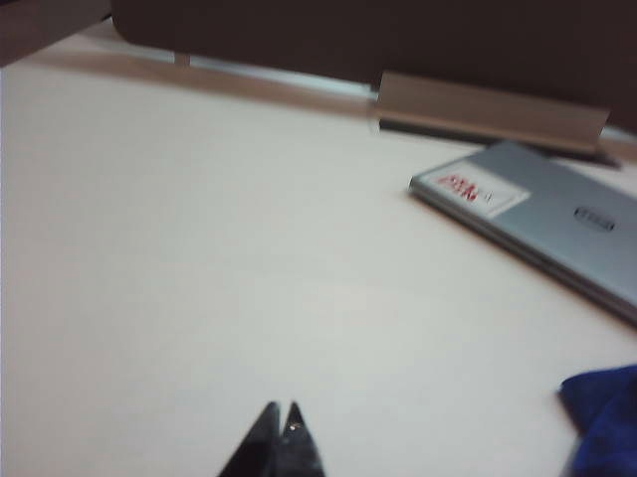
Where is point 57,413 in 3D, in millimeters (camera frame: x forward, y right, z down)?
(237, -141, 91)

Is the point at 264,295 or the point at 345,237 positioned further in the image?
the point at 345,237

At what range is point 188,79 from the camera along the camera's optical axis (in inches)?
27.04

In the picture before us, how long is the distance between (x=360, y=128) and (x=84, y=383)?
19.24 inches

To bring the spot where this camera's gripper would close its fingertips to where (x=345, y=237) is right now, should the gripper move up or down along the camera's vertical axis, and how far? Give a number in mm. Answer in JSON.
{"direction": "up", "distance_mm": 40}

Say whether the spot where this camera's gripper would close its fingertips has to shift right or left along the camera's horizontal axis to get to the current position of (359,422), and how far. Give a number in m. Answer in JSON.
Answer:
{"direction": "right", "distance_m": 0.028}

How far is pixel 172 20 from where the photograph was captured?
691 millimetres

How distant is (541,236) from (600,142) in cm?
45.6

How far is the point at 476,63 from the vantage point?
701 millimetres

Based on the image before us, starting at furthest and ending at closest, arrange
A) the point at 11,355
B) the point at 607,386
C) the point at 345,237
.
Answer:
1. the point at 345,237
2. the point at 607,386
3. the point at 11,355

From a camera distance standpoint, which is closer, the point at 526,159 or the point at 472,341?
the point at 472,341

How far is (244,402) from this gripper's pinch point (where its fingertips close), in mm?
178

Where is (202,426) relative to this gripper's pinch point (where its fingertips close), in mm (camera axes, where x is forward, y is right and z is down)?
(149, -58, 63)

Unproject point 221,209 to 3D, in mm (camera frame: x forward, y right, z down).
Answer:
(416, -97, -28)

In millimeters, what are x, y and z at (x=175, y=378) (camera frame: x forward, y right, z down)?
(266, -89, 81)

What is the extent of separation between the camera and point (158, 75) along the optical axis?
68.2 centimetres

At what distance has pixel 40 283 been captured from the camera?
30.7 cm

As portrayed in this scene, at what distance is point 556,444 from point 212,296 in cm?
24.0

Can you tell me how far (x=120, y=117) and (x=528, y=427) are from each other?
1.705 ft

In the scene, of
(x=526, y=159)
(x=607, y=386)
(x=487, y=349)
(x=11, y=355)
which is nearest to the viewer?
(x=11, y=355)

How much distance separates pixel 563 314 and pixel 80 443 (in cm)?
35.3

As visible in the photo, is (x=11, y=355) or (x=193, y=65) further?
(x=193, y=65)

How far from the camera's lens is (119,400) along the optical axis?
24.8cm

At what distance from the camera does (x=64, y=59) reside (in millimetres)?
672

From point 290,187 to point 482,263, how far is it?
0.20m

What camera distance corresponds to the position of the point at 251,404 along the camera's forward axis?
0.26 meters

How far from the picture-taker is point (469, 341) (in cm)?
33.0
